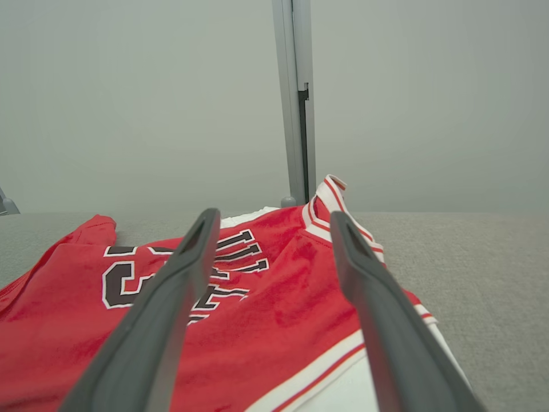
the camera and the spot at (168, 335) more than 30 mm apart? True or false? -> true
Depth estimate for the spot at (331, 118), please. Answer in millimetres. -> around 577 mm
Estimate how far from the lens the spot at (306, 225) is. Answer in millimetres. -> around 285 mm
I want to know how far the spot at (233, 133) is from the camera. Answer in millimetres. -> around 638 mm
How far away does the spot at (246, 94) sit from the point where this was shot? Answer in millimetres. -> around 590 mm
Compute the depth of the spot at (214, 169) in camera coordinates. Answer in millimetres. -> around 694 mm
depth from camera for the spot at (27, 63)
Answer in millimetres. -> around 662 mm
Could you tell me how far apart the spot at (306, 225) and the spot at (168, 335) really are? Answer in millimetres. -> around 229 mm
